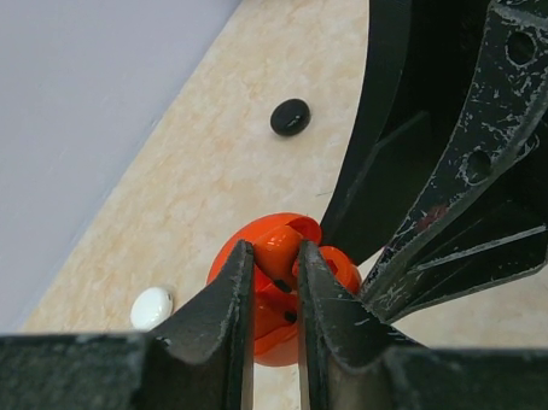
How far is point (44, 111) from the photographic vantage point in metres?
0.619

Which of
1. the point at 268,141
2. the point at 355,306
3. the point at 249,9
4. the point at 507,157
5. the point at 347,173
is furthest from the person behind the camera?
the point at 249,9

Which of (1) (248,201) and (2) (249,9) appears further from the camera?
(2) (249,9)

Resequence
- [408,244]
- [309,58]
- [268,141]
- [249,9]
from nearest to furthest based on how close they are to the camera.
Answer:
[408,244], [268,141], [309,58], [249,9]

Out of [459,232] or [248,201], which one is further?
[248,201]

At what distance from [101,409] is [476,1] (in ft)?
0.445

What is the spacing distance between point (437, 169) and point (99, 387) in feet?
0.400

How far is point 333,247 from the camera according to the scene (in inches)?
6.53

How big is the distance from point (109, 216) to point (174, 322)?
2.027ft

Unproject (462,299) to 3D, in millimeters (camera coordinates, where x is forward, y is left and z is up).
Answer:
(341, -137, -69)

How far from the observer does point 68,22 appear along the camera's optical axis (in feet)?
2.041

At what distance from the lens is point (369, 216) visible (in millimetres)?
176

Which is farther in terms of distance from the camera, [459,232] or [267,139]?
[267,139]

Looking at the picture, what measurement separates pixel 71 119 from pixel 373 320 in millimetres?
650

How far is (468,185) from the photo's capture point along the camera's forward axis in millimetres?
128

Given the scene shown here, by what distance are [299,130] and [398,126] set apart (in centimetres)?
38.8

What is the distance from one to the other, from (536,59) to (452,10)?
0.138ft

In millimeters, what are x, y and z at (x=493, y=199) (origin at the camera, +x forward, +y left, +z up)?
(153, -72, 2)

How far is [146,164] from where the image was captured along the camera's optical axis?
689 mm

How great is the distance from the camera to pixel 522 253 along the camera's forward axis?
6.48 inches

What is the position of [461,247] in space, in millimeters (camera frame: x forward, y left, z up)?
(152, -61, -14)

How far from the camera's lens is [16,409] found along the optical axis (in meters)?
0.032

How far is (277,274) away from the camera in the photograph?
0.144 meters
